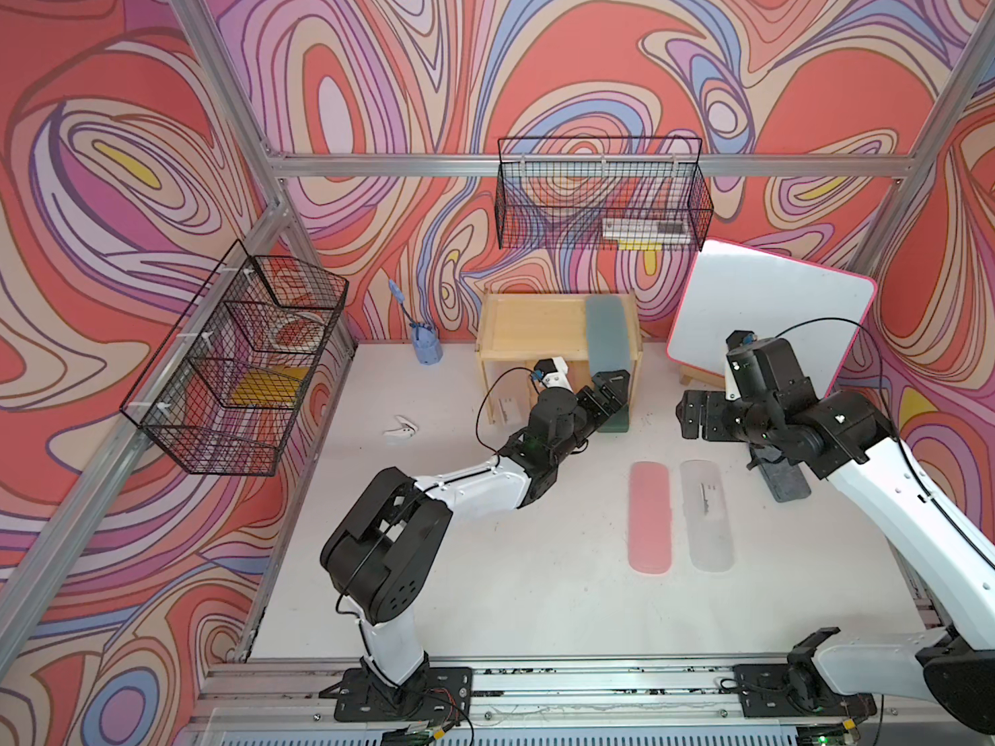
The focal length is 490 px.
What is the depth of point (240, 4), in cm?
73.7
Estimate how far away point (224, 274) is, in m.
0.80
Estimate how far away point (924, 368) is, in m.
0.91
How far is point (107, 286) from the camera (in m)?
0.60
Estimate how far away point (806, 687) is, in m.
0.65
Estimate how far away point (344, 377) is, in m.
1.20
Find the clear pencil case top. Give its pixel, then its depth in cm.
(708, 526), 92.4 cm
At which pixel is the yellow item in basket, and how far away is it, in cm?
(271, 388), 73.2 cm
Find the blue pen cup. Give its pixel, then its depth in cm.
(427, 339), 113.0 cm
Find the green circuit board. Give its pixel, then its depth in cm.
(414, 738), 71.4 cm
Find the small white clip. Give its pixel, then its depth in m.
(407, 429), 1.044 m
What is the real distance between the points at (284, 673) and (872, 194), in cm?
135.3
